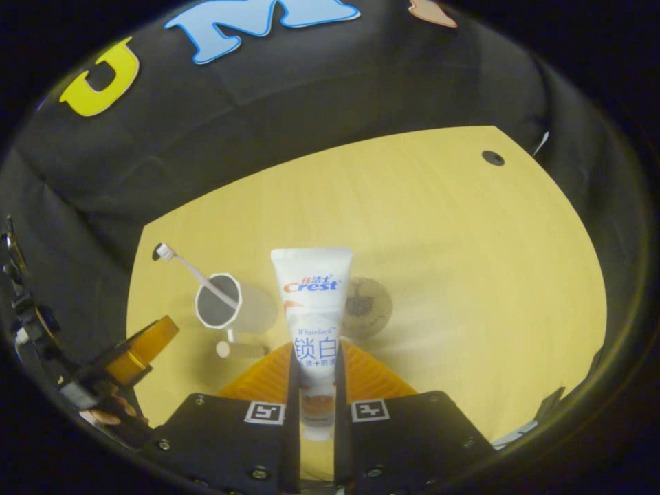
Question: What's the camera's distance to the spot at pixel [222, 287]? (in cm)
Answer: 27.3 cm

Question: Let me know the depth of the spot at pixel [289, 108]. (in cm)
Answer: 40.6 cm

Question: Find the distance between the spot at pixel [462, 155] and the spot at pixel [215, 303]. (in cm)
Answer: 57.7 cm

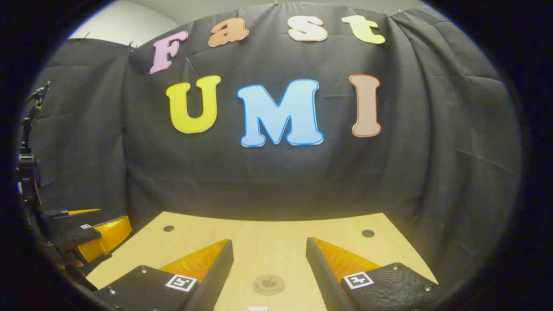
Question: What's the camera's distance to the spot at pixel [263, 184]? (in cm)
Answer: 76.0 cm

Question: Let me know the depth of the spot at pixel [381, 66]. (in cm)
Answer: 63.2 cm

Question: Find the distance between the spot at pixel [344, 100] and the spot at pixel [209, 46]. (in cm)
Answer: 78.1 cm

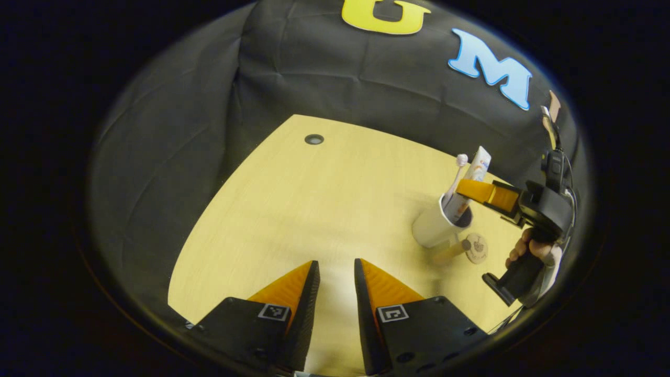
Question: What's the camera's distance to the spot at pixel [444, 225]? (in cm)
Answer: 25.2 cm

Question: Let me know the depth of the spot at pixel [309, 98]. (in cm)
Answer: 59.6 cm

Question: Find the distance between the spot at pixel [444, 225] and the spot at pixel [226, 138]. (in cm)
Answer: 96.1 cm

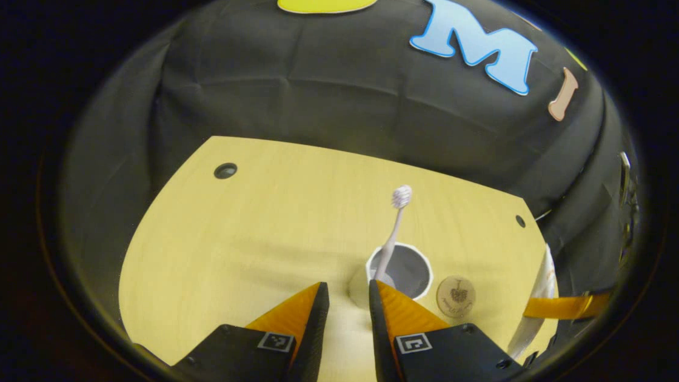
Question: What's the camera's distance to the spot at pixel [287, 242]? (in cm)
Answer: 33.1 cm

Question: Let me know the depth of the spot at pixel [401, 115]. (in cm)
Answer: 51.4 cm

Question: Find the distance between the spot at pixel [409, 76] and the spot at pixel [287, 242]. (in cm)
Answer: 56.1 cm

